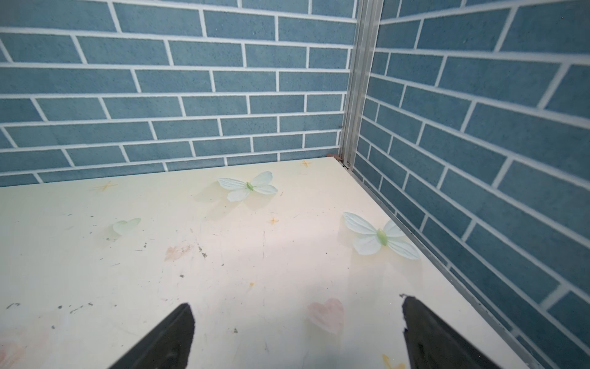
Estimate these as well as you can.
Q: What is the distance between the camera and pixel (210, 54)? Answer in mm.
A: Its depth is about 367 millimeters.
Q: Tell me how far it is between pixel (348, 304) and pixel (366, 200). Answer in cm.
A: Close to 20.6 centimeters.
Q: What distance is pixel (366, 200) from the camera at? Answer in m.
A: 0.390 meters from the camera.
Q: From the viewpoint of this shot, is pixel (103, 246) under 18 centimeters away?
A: no
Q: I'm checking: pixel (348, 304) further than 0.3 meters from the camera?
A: no
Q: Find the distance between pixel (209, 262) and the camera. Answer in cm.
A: About 25.9 centimeters.
